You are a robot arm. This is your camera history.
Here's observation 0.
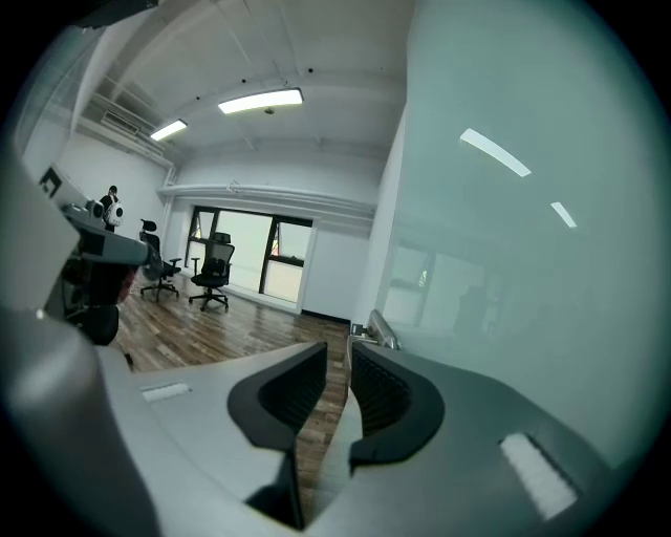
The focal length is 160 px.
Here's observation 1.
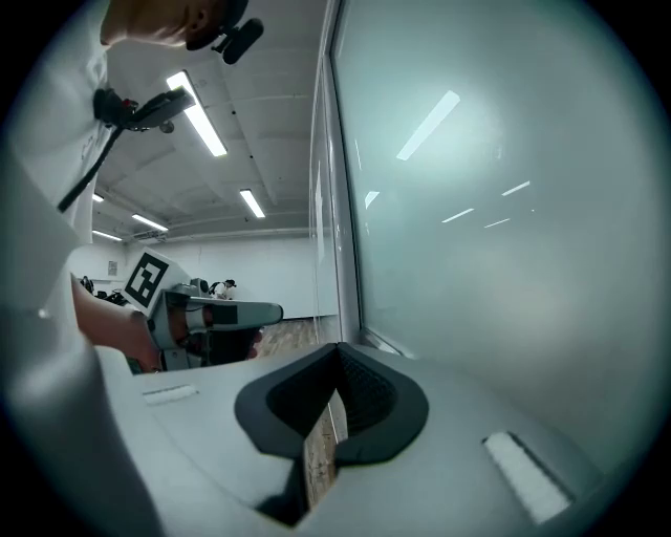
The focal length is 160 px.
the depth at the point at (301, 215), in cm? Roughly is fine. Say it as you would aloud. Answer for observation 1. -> four hundred seventy-two centimetres
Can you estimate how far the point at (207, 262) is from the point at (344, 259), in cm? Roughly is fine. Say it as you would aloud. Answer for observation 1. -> five hundred thirty-seven centimetres
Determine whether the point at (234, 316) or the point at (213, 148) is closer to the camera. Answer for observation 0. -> the point at (234, 316)
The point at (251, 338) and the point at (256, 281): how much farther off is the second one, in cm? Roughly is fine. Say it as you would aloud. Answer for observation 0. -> one hundred thirty-nine centimetres
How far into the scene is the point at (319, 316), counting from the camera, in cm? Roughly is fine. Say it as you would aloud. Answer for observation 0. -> two hundred seventy-two centimetres
